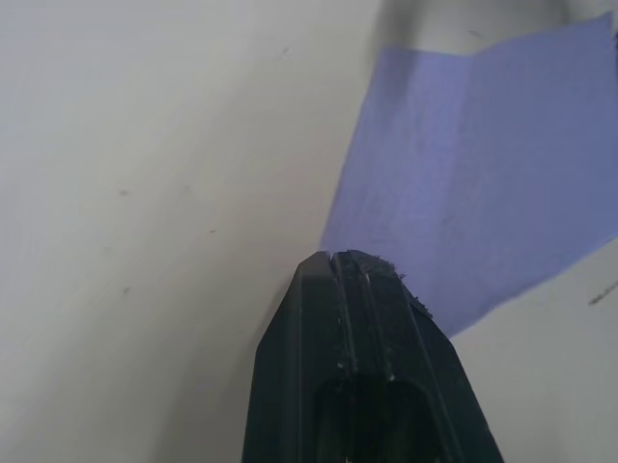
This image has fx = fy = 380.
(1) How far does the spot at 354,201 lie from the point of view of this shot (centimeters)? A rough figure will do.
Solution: 11cm
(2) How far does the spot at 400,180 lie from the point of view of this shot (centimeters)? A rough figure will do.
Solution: 11cm
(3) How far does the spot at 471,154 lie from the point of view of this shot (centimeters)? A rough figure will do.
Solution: 12cm
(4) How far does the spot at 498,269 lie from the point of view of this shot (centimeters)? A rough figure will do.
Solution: 10cm
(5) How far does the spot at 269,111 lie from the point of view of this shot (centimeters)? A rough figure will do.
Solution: 13cm
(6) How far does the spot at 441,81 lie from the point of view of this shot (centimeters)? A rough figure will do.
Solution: 13cm
